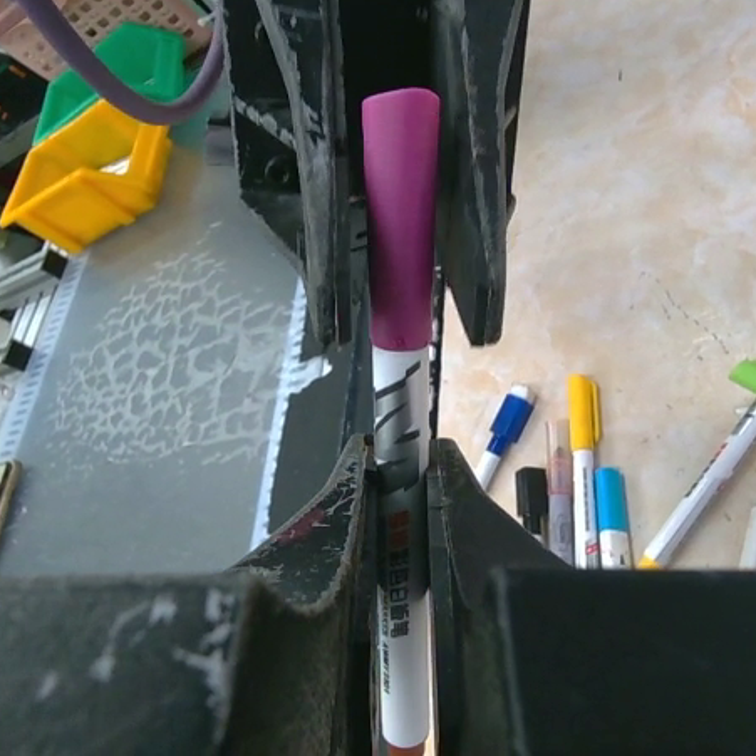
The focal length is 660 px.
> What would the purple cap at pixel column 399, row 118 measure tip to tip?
about 4.0 centimetres
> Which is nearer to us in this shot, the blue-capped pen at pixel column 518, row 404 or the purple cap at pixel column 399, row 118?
the purple cap
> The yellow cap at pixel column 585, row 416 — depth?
about 32.9 centimetres
